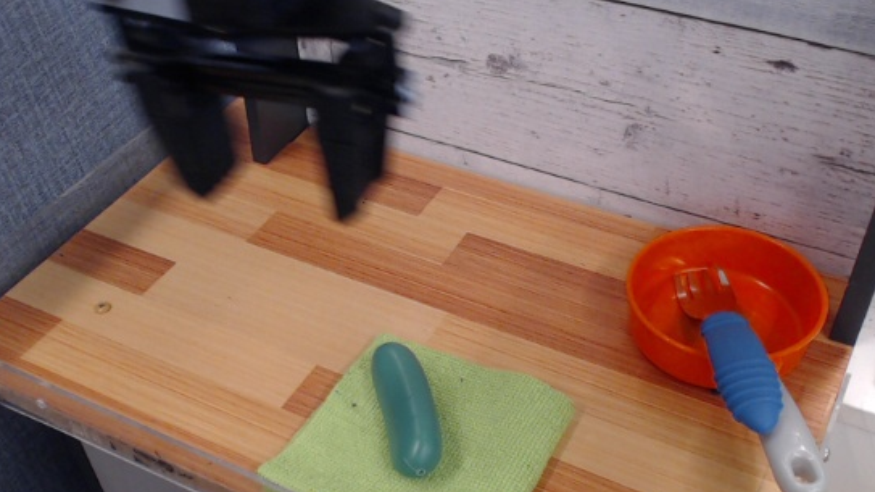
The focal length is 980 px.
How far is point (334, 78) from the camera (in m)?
0.288
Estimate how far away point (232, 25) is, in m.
0.285
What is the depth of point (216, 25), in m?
0.286
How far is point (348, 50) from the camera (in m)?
0.291
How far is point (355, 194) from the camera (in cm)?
31.3
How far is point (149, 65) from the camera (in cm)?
30.5
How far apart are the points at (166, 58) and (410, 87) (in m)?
0.080
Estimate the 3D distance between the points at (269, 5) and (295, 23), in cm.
0.9
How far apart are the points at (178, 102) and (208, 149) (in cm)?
2.5
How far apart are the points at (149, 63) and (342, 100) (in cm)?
6.6
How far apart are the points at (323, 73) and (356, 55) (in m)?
0.014
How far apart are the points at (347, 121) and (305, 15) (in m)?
0.033
